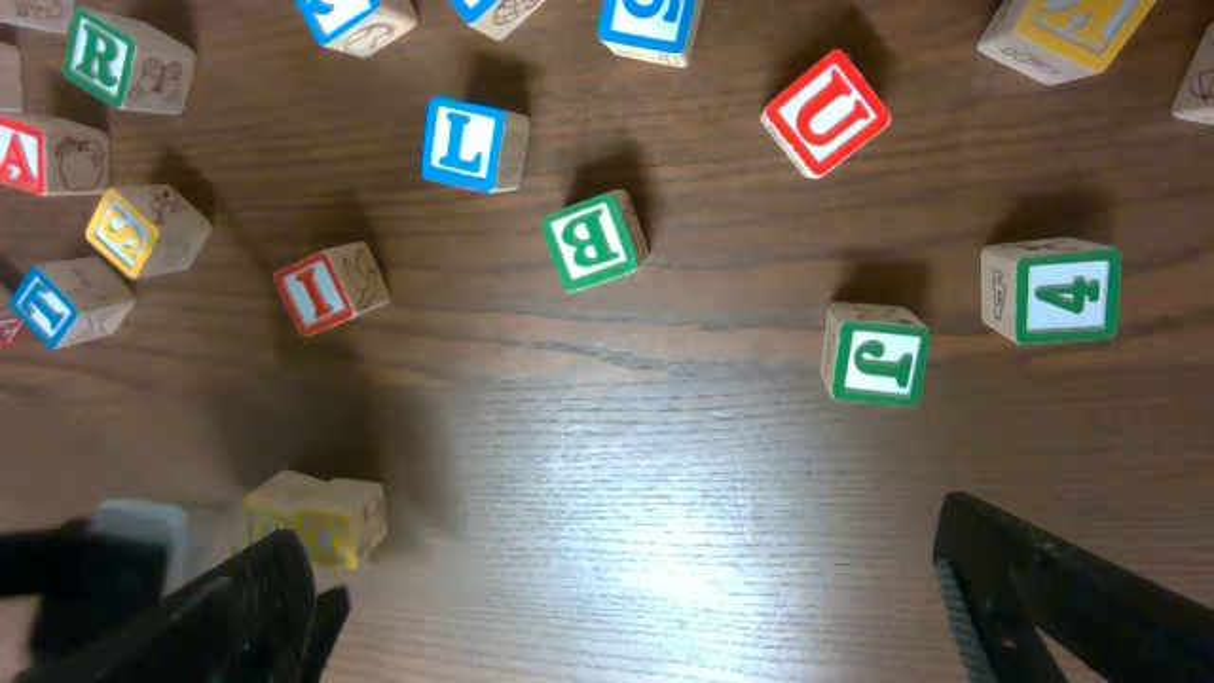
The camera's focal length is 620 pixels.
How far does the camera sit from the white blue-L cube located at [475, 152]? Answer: About 0.226 metres.
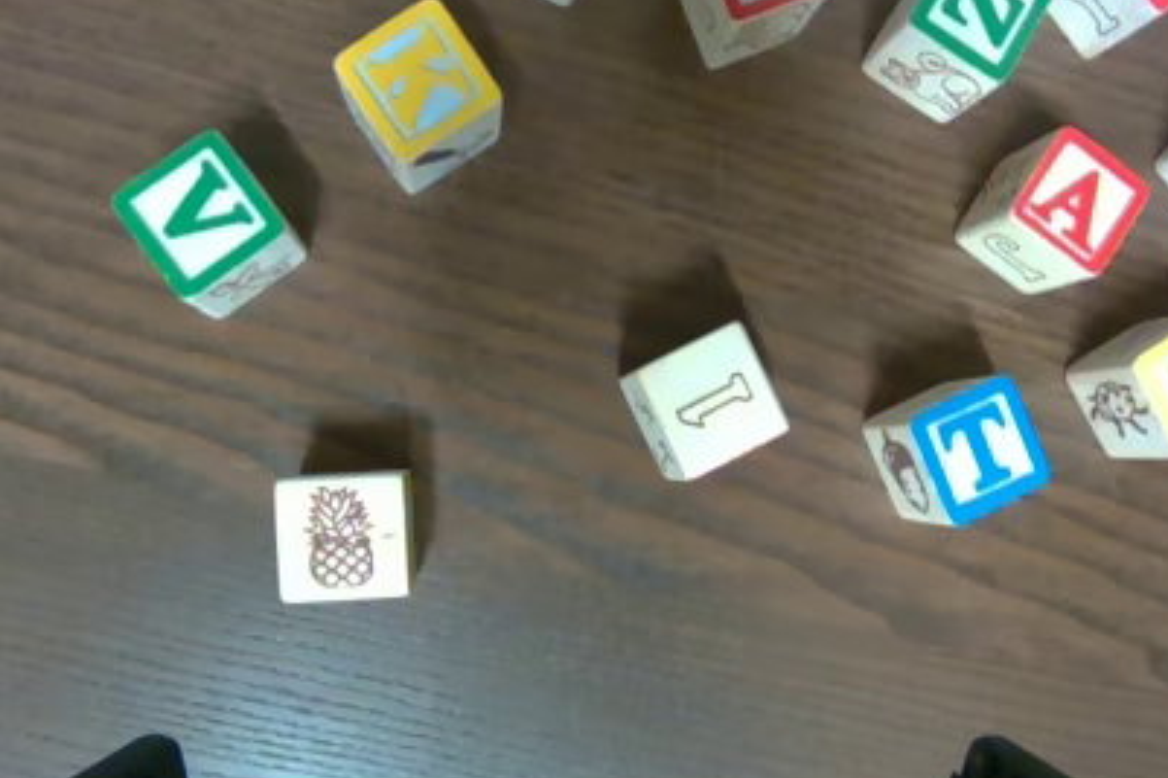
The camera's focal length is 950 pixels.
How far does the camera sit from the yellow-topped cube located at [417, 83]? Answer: About 0.224 metres.
